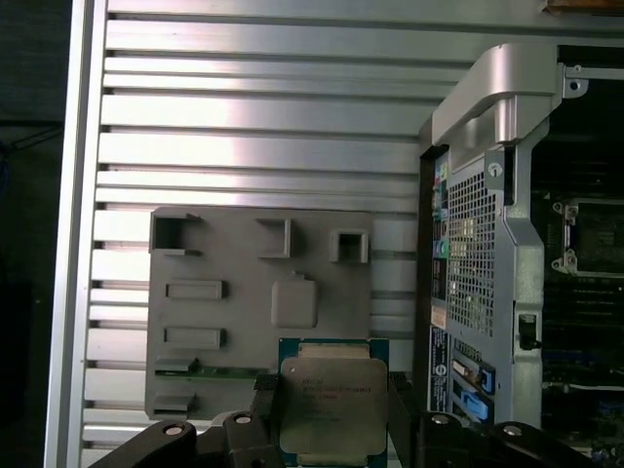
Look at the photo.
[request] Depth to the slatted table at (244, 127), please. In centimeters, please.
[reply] 39.5
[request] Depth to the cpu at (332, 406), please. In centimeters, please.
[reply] 15.1
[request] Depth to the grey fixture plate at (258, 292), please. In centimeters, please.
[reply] 38.0
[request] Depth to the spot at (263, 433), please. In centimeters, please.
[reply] 10.0
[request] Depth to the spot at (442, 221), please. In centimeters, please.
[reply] 34.8
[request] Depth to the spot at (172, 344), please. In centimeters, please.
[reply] 36.7
